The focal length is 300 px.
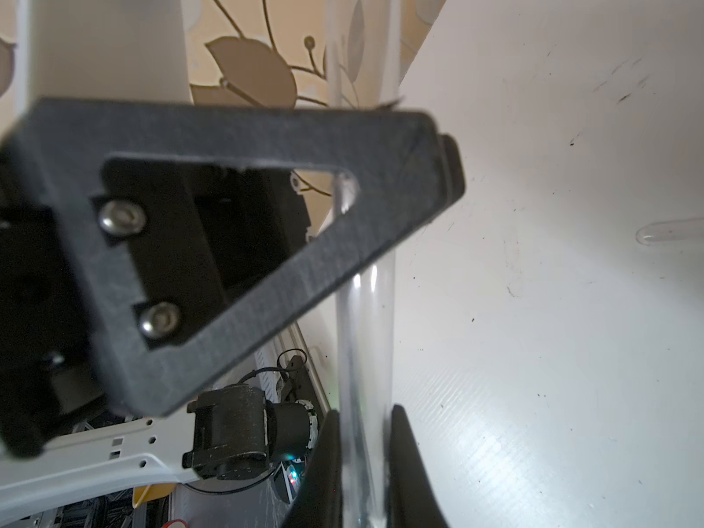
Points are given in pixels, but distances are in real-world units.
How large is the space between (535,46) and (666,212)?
206mm

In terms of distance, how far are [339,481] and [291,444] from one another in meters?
0.35

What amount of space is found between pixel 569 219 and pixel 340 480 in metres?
0.26

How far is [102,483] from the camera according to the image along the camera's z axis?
0.31 m

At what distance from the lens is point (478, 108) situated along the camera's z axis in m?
0.33

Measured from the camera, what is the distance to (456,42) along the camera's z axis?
38.6 cm

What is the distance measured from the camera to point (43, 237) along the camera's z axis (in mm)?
68

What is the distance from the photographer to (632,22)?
240 millimetres

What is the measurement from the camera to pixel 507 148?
29.5cm

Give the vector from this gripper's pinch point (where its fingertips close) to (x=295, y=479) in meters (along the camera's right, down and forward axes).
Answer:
(-0.073, 0.206, 0.285)

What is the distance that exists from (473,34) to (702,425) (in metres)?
0.41

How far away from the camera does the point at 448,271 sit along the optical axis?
0.31 metres

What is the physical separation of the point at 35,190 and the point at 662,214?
31.3 cm

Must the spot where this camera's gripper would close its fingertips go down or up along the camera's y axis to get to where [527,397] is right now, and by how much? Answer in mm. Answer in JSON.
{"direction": "down", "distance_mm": 49}

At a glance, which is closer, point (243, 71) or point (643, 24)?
point (643, 24)

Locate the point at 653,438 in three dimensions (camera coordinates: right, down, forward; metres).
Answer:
(0.184, 0.100, 0.179)

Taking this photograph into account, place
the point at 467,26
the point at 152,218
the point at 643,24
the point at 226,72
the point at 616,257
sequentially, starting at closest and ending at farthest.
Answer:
the point at 152,218, the point at 616,257, the point at 643,24, the point at 467,26, the point at 226,72

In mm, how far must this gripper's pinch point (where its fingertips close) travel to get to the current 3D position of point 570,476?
202

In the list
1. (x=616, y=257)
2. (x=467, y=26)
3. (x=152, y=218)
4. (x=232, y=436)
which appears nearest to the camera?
(x=152, y=218)

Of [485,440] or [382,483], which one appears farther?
[485,440]

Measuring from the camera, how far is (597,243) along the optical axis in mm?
222

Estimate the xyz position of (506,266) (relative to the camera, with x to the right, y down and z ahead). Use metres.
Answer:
(0.141, 0.002, 0.268)

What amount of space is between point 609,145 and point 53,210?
12.87 inches

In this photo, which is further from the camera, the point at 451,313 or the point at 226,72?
the point at 226,72

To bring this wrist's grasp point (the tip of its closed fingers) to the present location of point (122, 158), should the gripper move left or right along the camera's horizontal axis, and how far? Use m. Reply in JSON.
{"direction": "left", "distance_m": 0.052}

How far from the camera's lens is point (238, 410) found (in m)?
0.35

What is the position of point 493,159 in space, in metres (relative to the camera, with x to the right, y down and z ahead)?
(0.147, -0.101, 0.304)
